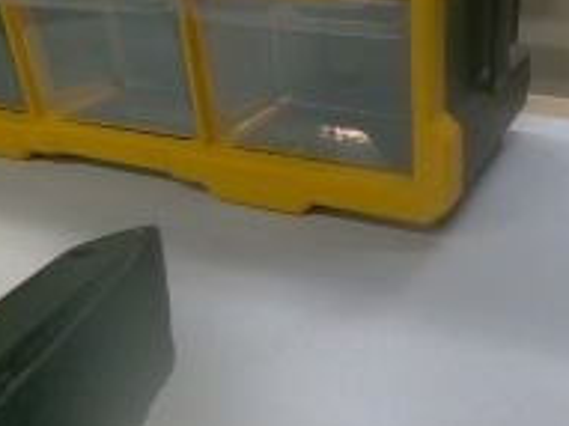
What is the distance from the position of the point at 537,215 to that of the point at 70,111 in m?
0.265

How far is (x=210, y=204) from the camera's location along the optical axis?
1.127 feet

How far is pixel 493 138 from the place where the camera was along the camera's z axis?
32.5 cm

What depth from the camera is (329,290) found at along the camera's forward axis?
0.264 m

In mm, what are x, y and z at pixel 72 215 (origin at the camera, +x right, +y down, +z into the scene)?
(-101, 1, 346)

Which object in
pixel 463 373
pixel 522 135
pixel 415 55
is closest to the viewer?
pixel 463 373

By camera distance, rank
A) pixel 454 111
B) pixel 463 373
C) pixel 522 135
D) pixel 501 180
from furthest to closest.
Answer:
pixel 522 135 → pixel 501 180 → pixel 454 111 → pixel 463 373

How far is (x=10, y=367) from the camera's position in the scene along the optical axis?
0.068 metres

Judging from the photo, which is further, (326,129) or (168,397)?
(326,129)

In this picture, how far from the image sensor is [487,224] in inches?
11.45

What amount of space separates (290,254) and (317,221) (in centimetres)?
3.0

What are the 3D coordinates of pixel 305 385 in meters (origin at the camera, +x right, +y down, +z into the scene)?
(0.008, 0.057, 0.218)

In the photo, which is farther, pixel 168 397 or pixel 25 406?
pixel 168 397

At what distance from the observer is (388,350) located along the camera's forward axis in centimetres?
22.6

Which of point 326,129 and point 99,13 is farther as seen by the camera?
point 99,13

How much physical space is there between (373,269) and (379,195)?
36 mm

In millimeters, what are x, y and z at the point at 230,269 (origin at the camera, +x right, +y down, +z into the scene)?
(-21, 24, 287)

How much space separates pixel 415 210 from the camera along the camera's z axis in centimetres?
28.2

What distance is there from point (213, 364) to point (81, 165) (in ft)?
0.681

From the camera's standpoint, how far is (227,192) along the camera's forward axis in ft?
1.110

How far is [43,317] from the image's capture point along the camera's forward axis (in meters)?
0.074

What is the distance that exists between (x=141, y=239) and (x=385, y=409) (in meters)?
0.136

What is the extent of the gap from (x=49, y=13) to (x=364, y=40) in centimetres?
18.5
